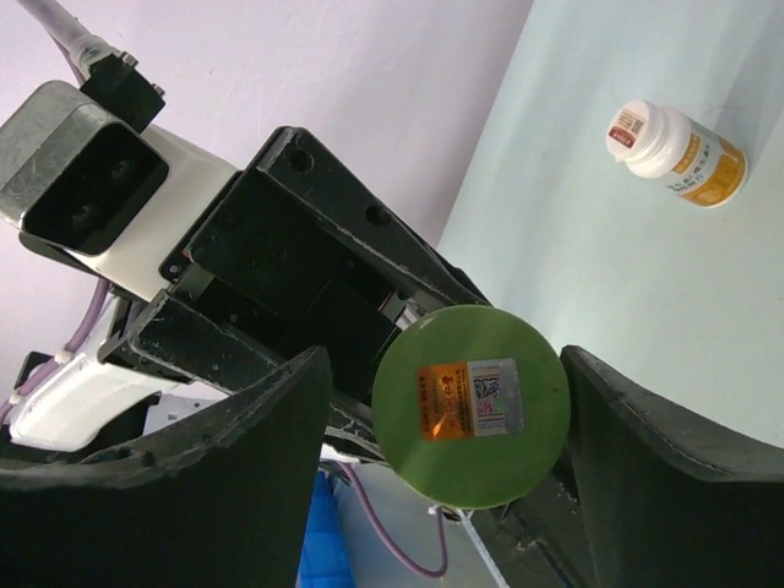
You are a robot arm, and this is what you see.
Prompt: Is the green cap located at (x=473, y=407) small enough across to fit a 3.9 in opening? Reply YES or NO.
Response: YES

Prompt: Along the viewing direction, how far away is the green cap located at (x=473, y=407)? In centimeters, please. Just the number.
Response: 12.7

